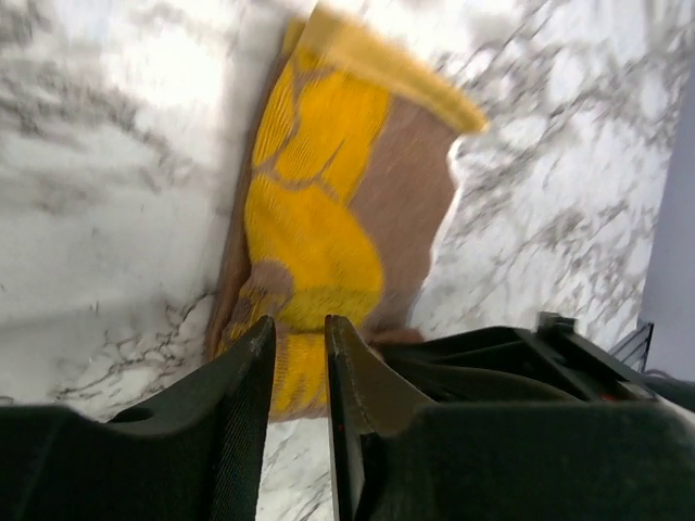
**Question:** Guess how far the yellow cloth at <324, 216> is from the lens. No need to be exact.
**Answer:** Approximately 9 inches.

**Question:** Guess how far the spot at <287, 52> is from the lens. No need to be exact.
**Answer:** Approximately 8 inches.

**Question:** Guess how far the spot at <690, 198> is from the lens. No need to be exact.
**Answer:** Approximately 27 inches.

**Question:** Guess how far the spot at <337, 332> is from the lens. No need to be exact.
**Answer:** Approximately 5 inches.

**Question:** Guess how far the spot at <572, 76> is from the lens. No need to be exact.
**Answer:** Approximately 16 inches.

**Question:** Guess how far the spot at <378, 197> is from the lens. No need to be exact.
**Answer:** Approximately 9 inches.

